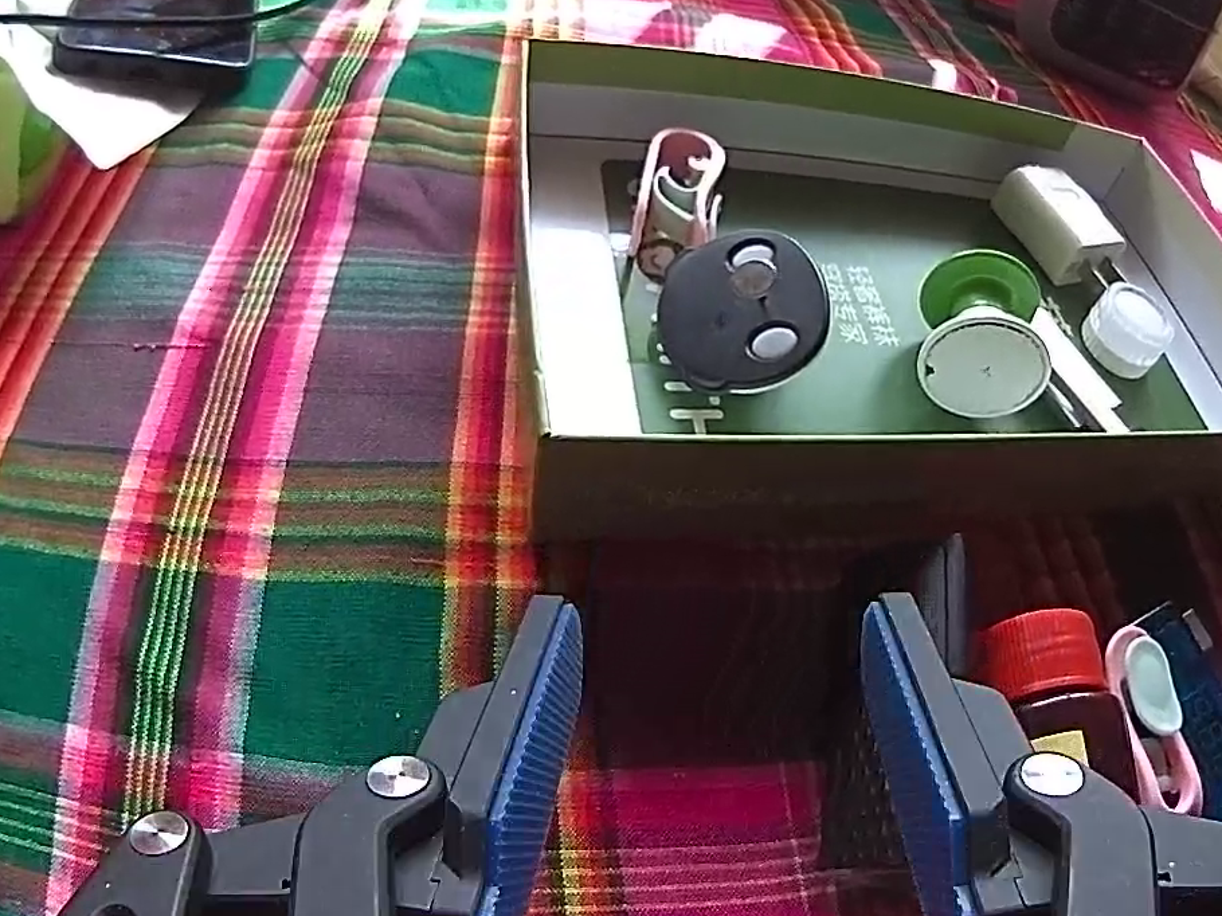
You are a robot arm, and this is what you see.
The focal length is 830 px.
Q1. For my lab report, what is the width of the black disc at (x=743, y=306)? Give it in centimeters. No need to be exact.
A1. 4 cm

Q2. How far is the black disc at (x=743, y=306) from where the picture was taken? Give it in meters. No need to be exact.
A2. 0.19 m

